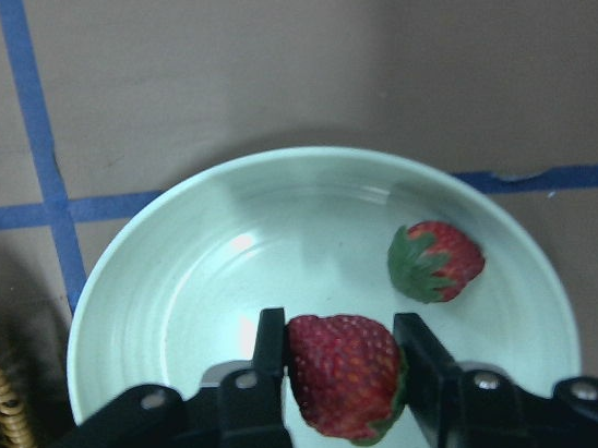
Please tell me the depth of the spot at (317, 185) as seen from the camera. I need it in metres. Depth: 0.190m.
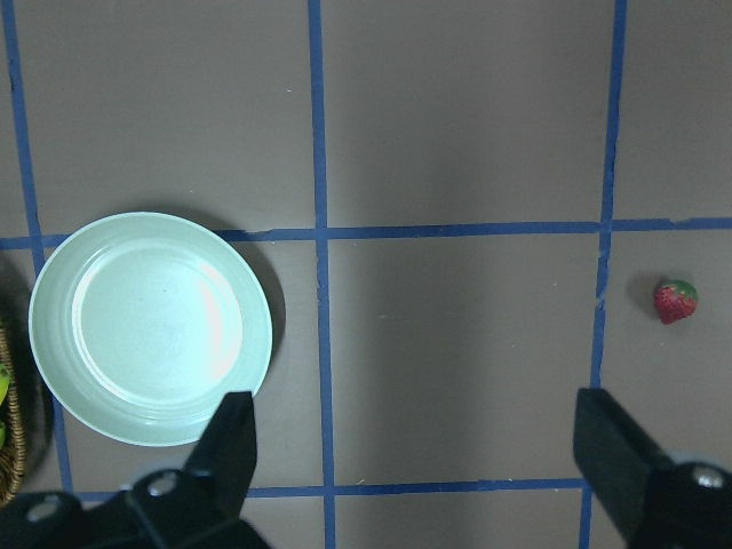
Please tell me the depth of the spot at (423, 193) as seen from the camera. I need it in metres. Depth: 0.441m.
